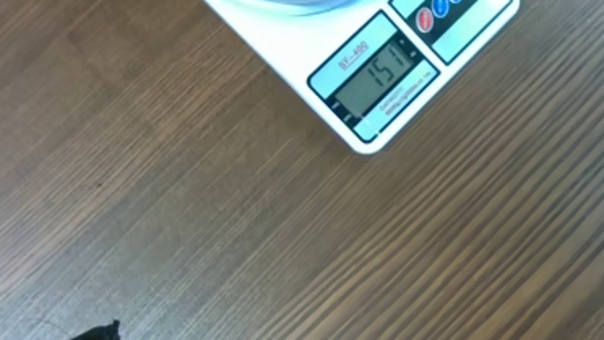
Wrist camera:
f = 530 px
Query: I need the actual distance from the spot at pixel 383,59 to the spot at pixel 439,311, not the on-screen one. Use inches.
Result: ~6.4in
Query: Checking: how far is the spot at pixel 439,311 from my camera right now? Use inches.
Result: Close to 12.8in.
Query: Q: distance between the spot at pixel 299,324 and the spot at pixel 34,186? Use inches.
Result: approx 7.2in
Query: What's the distance from my viewpoint to the spot at pixel 122,57? Use inches.
Result: Around 14.0in.
Query: Let me know the depth of the spot at pixel 34,186. Use inches.
Result: Maybe 13.8in.
Query: what is distance of the spot at pixel 299,324 to the camera
Use inches.
Result: It's 13.0in away.
Query: Find the depth of the spot at pixel 383,59. Use inches.
Result: About 12.8in from the camera.
